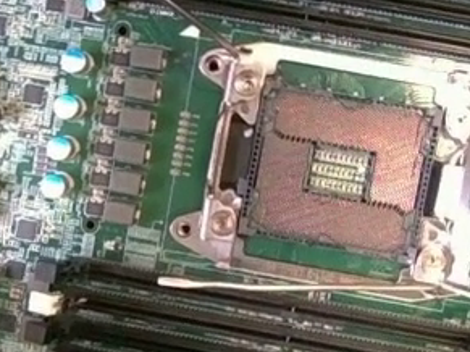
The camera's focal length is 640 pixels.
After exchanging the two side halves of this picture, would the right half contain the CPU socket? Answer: no
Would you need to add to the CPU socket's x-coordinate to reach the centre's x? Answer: no
